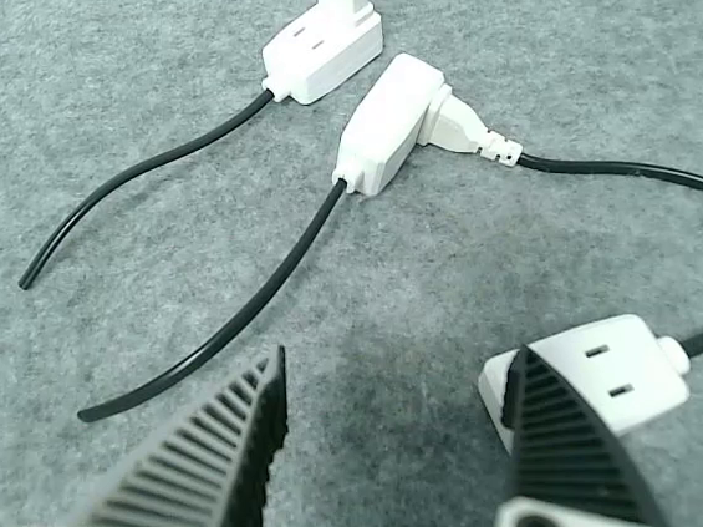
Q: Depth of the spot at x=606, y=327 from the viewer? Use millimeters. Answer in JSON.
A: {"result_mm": 163}
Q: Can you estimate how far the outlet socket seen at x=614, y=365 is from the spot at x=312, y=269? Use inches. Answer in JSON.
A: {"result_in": 4.0}
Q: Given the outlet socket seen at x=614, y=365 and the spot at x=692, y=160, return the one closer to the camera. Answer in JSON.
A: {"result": "outlet socket seen at x=614, y=365"}
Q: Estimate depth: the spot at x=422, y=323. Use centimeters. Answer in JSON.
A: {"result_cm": 18.9}
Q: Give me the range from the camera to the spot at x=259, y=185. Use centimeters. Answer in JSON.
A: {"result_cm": 22.7}
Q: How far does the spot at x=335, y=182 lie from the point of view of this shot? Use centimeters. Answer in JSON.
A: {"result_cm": 20.3}
